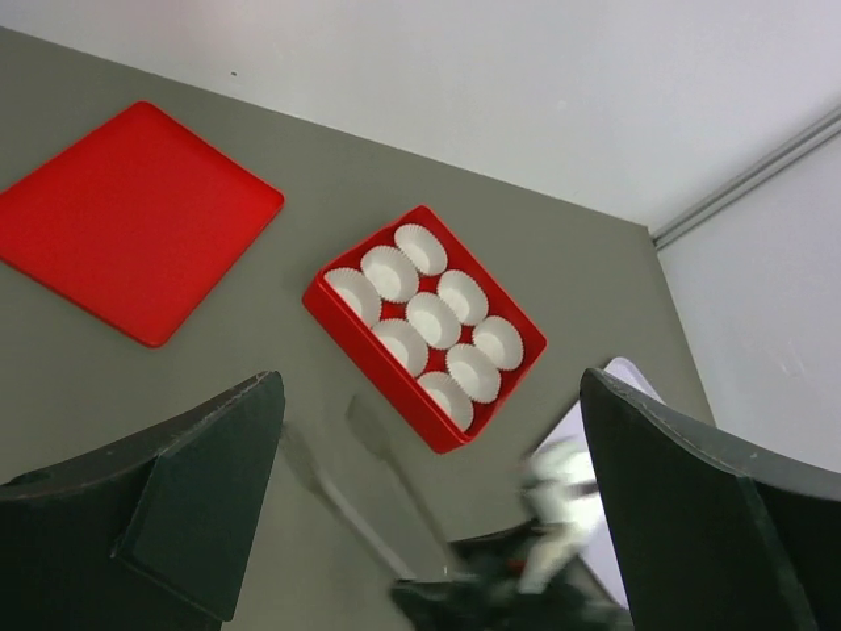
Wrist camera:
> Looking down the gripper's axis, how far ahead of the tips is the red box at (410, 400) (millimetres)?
208 mm ahead.
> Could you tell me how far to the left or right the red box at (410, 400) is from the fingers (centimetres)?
Something like 2 cm left.
